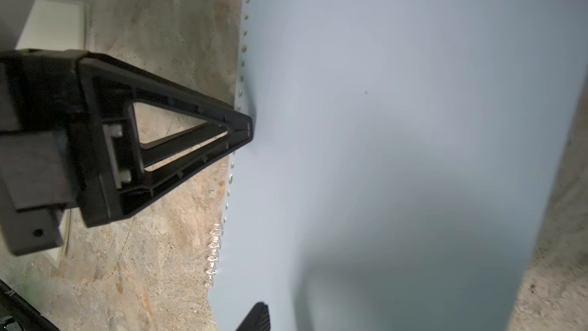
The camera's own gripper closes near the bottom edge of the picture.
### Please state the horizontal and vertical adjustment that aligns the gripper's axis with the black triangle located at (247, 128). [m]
left 0.053 meters / up 0.036 meters

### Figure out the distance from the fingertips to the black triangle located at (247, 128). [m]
about 0.121 meters

